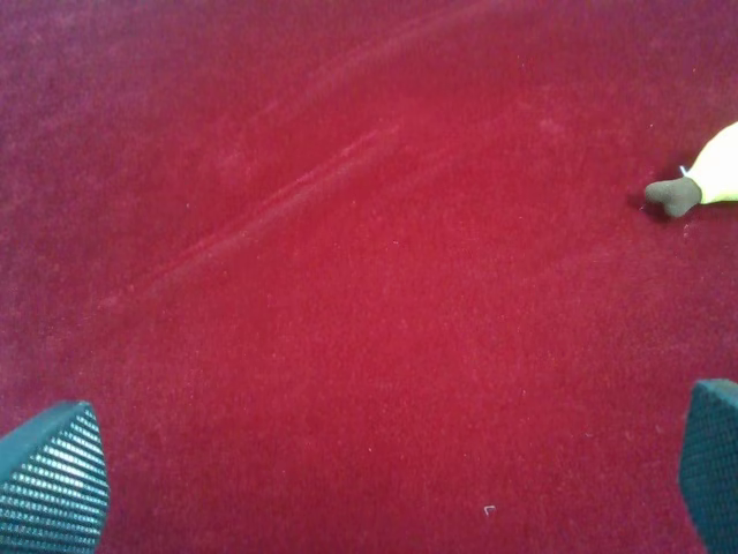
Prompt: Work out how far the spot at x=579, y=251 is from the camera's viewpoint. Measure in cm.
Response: About 43.6 centimeters.

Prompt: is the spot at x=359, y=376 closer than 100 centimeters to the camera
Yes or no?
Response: Yes.

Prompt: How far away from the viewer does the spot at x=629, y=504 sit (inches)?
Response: About 13.8 inches.

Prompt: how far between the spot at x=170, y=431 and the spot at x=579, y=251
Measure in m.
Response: About 0.261 meters.

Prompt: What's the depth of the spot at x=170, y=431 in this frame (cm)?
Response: About 37.5 centimeters.

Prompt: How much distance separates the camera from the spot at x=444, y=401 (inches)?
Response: About 15.0 inches.

